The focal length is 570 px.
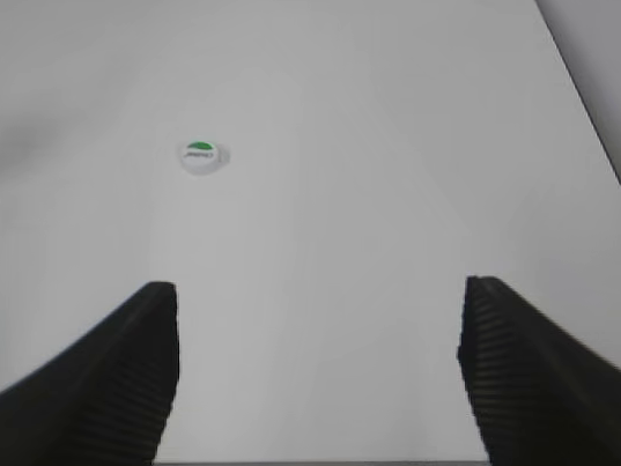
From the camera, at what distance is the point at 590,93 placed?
567 millimetres

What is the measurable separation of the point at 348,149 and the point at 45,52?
0.992 ft

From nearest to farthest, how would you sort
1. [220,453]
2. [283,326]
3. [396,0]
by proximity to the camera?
[220,453] → [283,326] → [396,0]

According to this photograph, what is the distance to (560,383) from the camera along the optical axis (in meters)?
0.080

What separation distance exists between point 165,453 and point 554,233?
1.069ft

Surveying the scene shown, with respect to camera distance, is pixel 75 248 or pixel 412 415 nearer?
pixel 412 415

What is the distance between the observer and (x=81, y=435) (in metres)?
0.079

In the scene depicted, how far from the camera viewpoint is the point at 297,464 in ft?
1.123

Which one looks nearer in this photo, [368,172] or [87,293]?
[87,293]

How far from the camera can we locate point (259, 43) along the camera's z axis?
0.569 meters

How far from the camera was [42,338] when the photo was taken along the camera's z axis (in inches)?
14.87

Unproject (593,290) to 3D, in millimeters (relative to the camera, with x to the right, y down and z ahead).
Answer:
(212, 43, 422)

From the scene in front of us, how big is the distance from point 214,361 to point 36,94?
30.3 cm

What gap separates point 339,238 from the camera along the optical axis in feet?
1.430

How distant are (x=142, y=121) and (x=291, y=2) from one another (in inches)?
9.15

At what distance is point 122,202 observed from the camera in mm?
443

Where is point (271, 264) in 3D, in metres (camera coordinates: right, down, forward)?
(-0.029, 0.023, 0.419)

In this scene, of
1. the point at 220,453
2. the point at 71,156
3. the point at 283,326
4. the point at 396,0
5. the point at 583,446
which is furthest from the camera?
the point at 396,0

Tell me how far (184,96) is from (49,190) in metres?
0.144

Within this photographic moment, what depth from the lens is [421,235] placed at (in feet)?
1.450

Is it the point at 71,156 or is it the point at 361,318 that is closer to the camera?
the point at 361,318

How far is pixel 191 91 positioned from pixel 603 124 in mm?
398

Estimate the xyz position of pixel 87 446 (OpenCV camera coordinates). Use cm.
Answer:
(-3.0, 2.9, 8.0)
